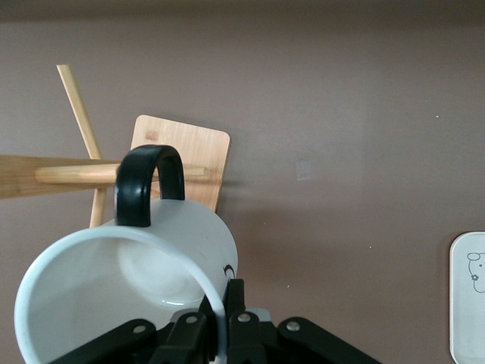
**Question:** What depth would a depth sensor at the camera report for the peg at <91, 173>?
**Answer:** The camera is 15.8 centimetres from the peg at <91, 173>.

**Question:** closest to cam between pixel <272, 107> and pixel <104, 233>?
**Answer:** Pixel <104, 233>, I think.

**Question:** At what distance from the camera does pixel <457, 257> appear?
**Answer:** That's 44.8 centimetres.

